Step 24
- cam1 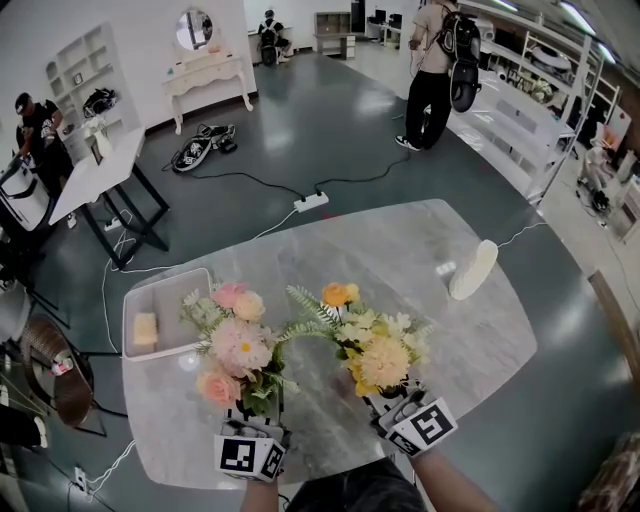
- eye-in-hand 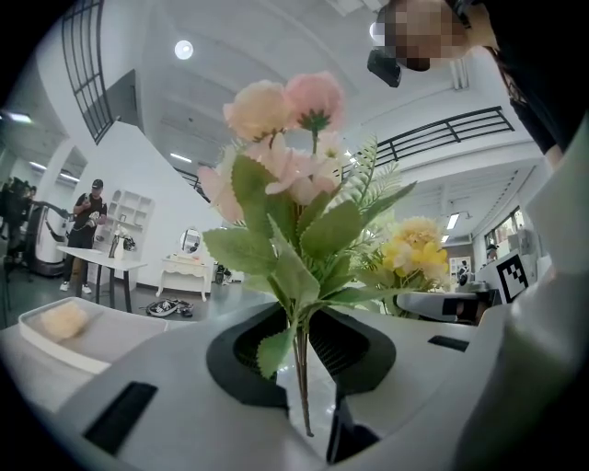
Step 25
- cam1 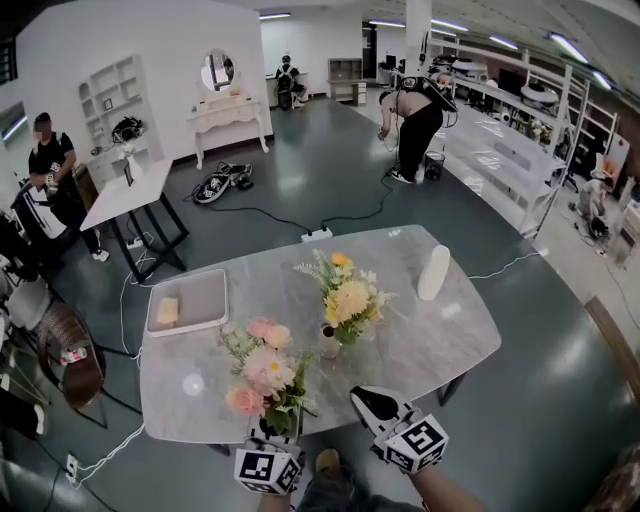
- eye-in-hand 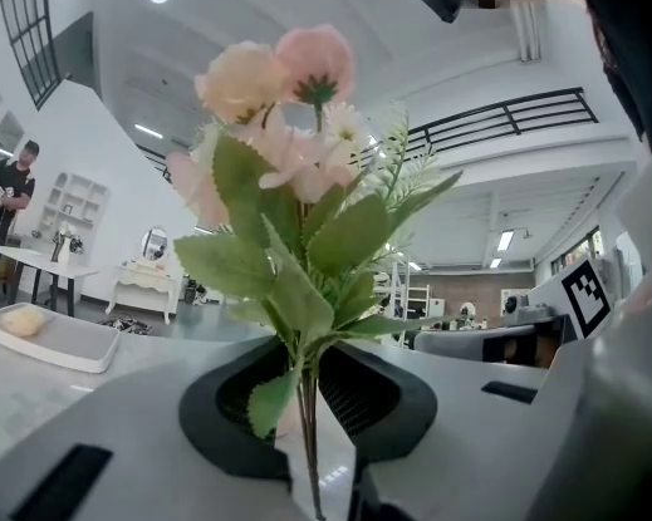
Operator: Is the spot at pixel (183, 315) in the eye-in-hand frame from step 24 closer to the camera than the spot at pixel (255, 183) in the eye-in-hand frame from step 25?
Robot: no
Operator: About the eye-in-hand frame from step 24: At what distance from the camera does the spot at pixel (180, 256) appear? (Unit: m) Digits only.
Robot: 2.28
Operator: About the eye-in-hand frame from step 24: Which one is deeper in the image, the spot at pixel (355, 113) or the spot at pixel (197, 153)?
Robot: spot at pixel (197, 153)
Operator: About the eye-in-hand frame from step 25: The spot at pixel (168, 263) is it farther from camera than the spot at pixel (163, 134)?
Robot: no
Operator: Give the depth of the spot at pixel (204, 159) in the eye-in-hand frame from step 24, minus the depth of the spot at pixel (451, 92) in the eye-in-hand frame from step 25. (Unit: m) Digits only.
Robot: 3.31
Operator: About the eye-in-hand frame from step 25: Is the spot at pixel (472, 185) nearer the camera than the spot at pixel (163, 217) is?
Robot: yes
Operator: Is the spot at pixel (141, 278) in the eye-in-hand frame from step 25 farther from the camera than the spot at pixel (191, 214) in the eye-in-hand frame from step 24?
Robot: no
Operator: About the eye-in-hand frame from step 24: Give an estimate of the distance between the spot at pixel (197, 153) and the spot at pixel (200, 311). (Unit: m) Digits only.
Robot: 6.80
